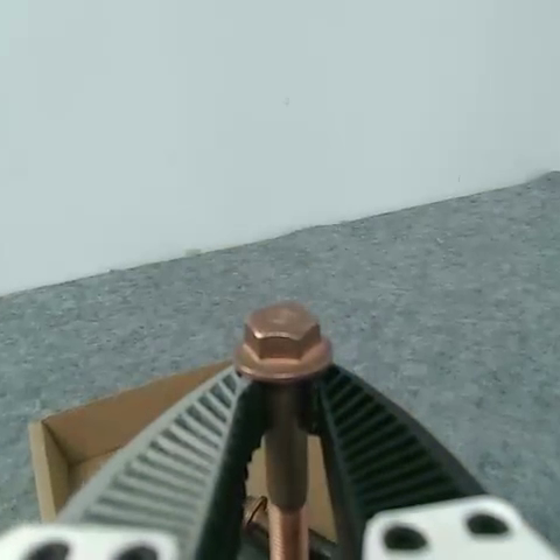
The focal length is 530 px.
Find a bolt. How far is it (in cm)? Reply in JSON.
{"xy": [284, 341], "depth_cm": 10.2}
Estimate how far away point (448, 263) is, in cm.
43.7
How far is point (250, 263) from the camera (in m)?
0.42
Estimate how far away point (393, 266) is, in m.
0.43
